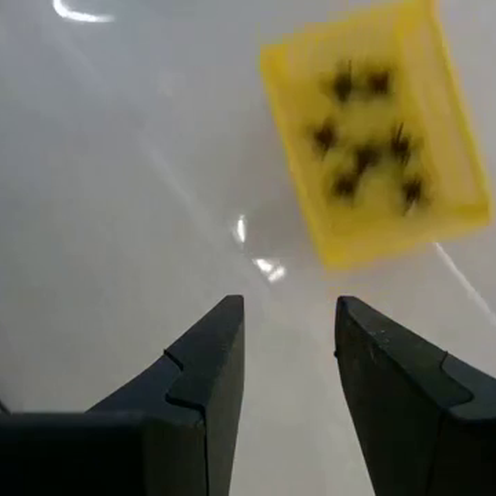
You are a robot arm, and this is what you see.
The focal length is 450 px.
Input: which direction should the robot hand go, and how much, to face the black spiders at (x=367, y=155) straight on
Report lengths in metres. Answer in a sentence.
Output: Jog 0.071m to the right and 0.003m up.
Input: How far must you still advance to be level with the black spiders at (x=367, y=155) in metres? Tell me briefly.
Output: Roughly 0.241m.
